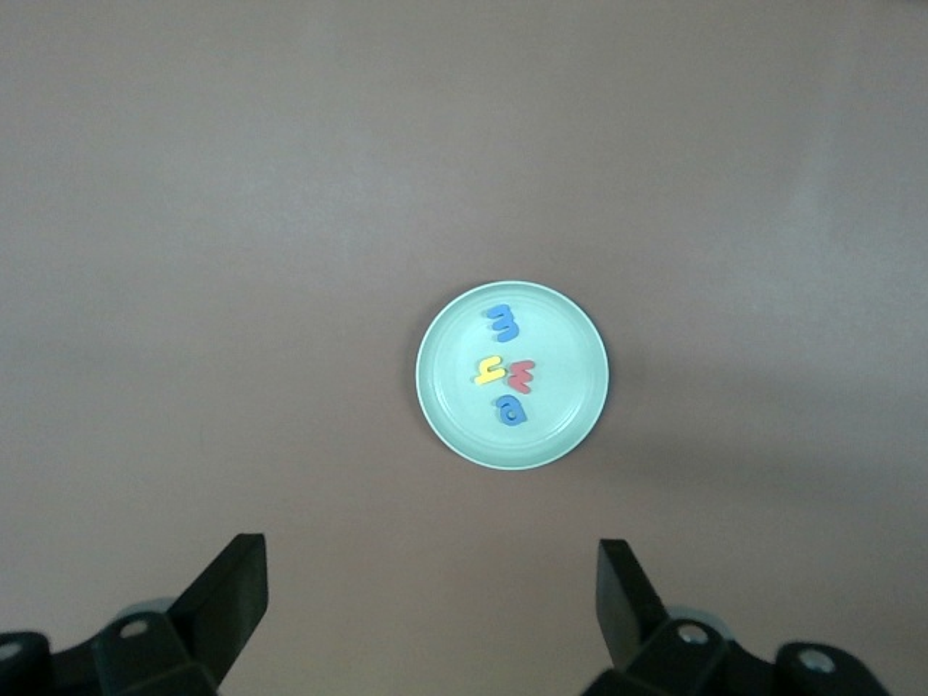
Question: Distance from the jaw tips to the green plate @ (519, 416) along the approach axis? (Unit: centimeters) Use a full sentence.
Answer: The remaining forward travel before the fingers are even with the green plate @ (519, 416) is 44.2 cm.

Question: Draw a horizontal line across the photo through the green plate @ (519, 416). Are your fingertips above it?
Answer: No.

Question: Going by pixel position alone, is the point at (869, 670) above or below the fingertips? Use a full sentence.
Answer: In the picture, the point at (869, 670) is below the fingertips.

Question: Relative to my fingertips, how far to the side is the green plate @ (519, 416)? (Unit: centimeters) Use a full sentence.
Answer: Relative to the jaws, the side-to-side position of the green plate @ (519, 416) is 6.5 cm to the right.

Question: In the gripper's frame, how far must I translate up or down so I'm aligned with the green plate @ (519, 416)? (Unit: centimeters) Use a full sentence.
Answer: The gripper's vertical error to the green plate @ (519, 416), expressed in its own frame, is 4.4 cm down.

